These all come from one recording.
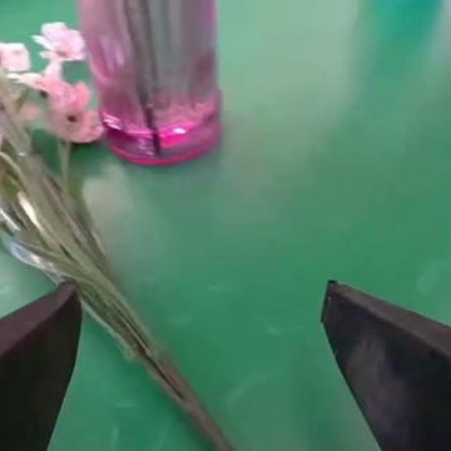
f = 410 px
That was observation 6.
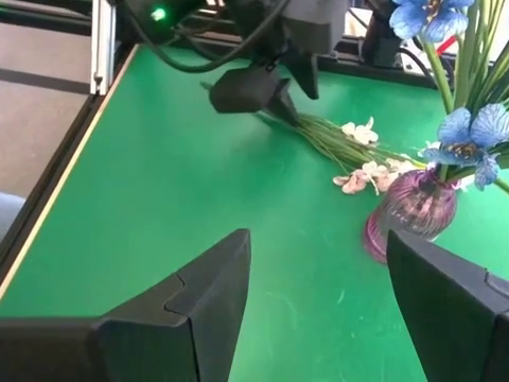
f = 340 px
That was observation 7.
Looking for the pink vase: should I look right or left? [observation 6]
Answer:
left
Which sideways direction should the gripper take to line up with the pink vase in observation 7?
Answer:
right
